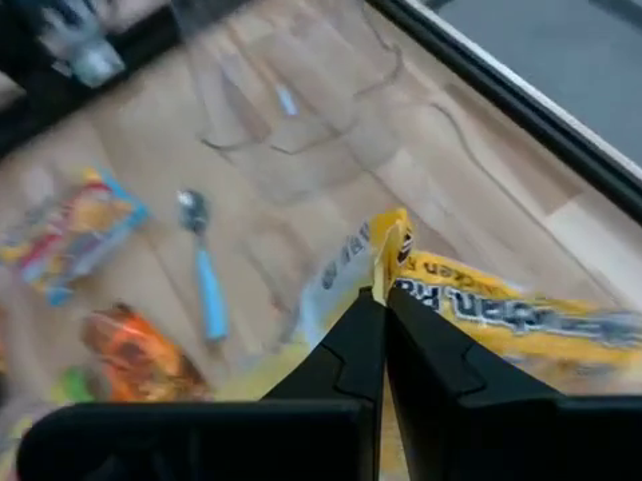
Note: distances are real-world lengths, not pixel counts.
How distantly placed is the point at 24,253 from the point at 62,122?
20.4 centimetres

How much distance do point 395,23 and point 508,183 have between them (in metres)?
0.24

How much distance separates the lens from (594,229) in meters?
0.34

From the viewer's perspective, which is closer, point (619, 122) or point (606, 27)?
point (619, 122)

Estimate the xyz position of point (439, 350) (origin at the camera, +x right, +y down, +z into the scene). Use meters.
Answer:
(0.020, 0.019, 0.073)

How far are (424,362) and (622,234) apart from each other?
0.34 meters

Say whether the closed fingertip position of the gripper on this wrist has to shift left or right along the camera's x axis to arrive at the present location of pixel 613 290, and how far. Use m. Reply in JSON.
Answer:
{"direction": "right", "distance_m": 0.207}

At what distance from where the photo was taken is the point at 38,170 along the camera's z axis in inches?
21.04

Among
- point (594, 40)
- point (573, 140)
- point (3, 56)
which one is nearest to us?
point (573, 140)

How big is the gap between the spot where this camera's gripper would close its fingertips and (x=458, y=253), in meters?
0.27

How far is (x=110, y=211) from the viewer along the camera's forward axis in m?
0.44

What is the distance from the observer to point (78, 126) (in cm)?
54.9

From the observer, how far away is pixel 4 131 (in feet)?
1.79

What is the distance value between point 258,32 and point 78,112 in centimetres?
24.6

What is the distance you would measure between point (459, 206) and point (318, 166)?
0.14m

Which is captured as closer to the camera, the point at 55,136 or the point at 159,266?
the point at 159,266

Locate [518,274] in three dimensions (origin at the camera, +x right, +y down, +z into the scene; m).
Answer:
(0.160, 0.028, 0.342)

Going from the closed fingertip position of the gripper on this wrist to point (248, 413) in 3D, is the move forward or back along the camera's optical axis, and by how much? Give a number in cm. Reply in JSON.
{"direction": "back", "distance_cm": 7.3}

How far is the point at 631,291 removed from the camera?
31.5cm

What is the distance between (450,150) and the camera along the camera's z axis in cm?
40.4

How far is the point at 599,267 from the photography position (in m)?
0.33

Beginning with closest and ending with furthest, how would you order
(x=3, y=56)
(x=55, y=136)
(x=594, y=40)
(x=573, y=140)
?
(x=573, y=140) < (x=3, y=56) < (x=55, y=136) < (x=594, y=40)

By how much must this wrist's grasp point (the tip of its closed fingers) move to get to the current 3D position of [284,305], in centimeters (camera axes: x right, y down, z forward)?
(-4.9, 3.8, 27.6)

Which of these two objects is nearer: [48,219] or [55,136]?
[48,219]

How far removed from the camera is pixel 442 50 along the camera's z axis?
444 millimetres

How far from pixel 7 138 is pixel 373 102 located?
0.44 meters

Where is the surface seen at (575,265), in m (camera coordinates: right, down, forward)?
(0.203, 0.020, 0.333)
